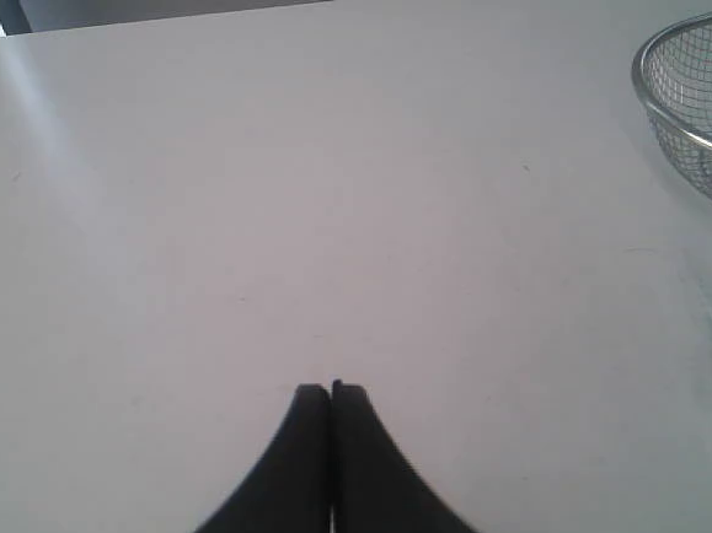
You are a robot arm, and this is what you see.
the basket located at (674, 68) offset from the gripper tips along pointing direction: 31.8 cm
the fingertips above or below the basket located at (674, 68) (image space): below
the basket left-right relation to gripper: right
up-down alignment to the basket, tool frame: up: 5.4 cm
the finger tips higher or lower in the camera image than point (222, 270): lower
